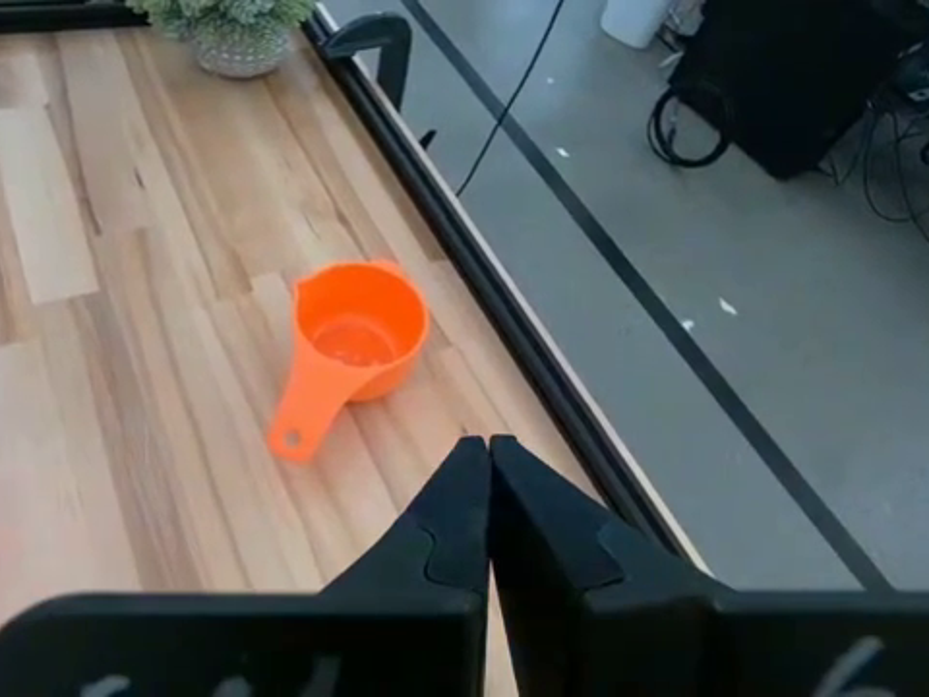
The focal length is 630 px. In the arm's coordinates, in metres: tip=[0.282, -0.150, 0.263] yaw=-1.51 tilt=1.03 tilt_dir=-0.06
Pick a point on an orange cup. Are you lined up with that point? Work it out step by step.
Orange cup: at (345, 337)
Where the gripper would land if it went straight down: below the image
Error right in the image: about -0.019 m
Error up in the image: about 0.224 m
Image right, in the arm's axes = (cos(yaw), sin(yaw)) = (cos(-1.51), sin(-1.51)) = (0.061, -0.998)
Image up, in the arm's axes = (-sin(yaw), cos(yaw)) = (0.998, 0.061)
Move = error right * image right + error up * image up = -0.019 * (0.061, -0.998) + 0.224 * (0.998, 0.061) = (0.222, 0.033) m
New position = tip + move = (0.282, -0.150) + (0.222, 0.033) = (0.504, -0.117) m
Length of the move = sqrt(0.222^2 + 0.033^2) = 0.224 m
Lined up (within 0.02 m)? 0.224 >= 0.02, so no
